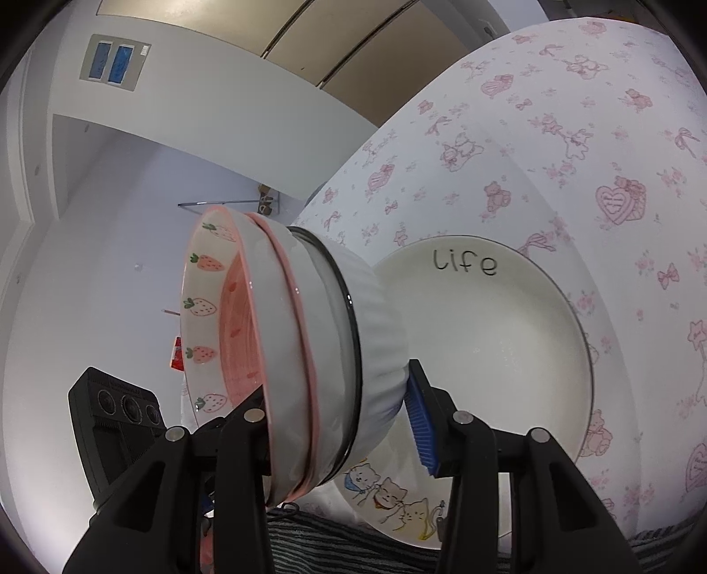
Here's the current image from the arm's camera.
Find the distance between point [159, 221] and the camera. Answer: 88.3 inches
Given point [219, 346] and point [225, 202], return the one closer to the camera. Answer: Point [219, 346]
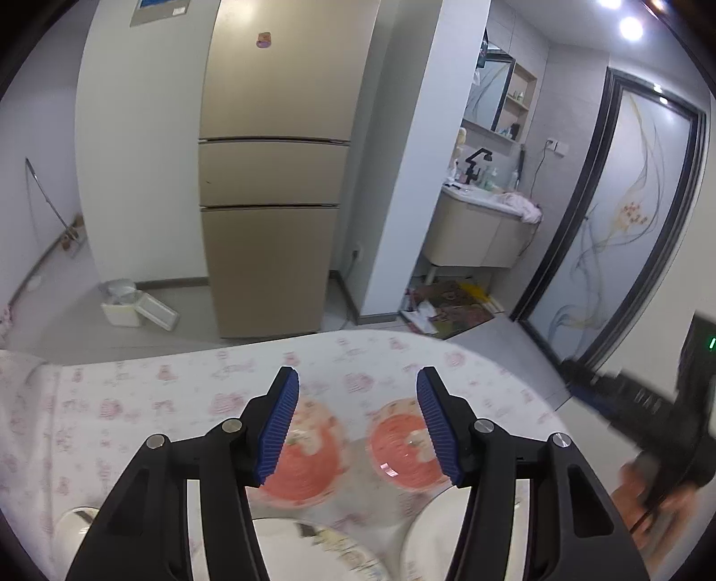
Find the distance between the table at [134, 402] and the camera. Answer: 10.8 inches
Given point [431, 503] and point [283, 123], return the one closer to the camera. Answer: Point [431, 503]
